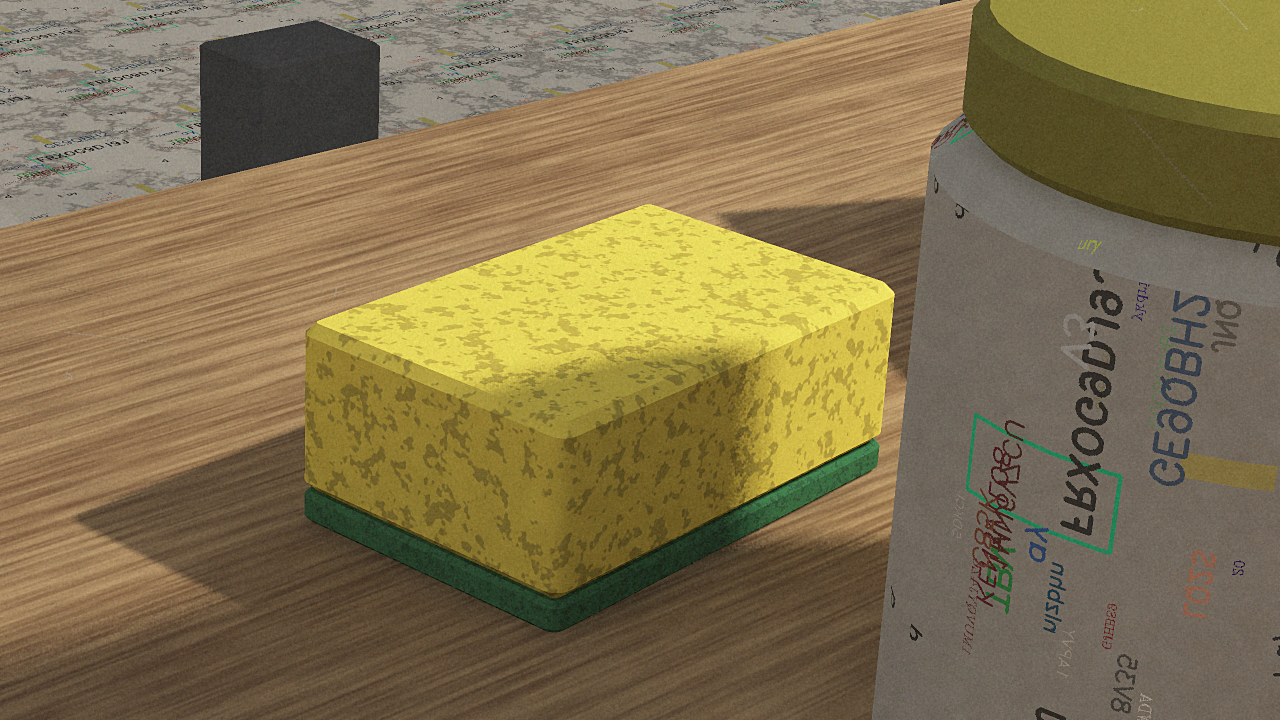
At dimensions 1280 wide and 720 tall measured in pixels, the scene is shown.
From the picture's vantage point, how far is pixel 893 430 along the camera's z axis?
1.720 ft

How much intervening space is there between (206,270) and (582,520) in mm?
178

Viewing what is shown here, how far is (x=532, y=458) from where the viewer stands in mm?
430

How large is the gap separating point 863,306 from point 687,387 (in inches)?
2.06

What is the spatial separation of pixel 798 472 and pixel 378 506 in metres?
0.079

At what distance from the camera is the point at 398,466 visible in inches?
17.81

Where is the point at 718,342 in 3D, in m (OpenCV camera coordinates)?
(0.014, -0.003, 0.461)

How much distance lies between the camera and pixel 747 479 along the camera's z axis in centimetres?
47.1

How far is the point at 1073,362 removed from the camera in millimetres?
299

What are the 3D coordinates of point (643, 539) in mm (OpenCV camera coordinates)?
(1, 31, 450)

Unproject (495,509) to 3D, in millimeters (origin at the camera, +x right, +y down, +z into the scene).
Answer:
(-24, 25, 439)

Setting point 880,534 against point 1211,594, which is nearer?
point 1211,594

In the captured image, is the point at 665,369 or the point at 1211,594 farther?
the point at 665,369

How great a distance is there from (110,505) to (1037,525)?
220 mm

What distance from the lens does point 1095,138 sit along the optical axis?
293 mm

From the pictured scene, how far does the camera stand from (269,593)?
448 millimetres

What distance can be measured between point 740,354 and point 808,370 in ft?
0.070

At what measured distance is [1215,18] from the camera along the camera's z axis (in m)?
0.318

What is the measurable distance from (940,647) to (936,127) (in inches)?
15.59

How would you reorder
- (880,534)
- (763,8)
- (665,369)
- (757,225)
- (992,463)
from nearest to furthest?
(992,463), (665,369), (880,534), (757,225), (763,8)

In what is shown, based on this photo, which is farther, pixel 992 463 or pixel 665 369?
pixel 665 369

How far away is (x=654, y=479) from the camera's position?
1.469ft

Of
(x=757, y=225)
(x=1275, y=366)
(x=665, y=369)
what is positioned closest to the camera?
(x=1275, y=366)
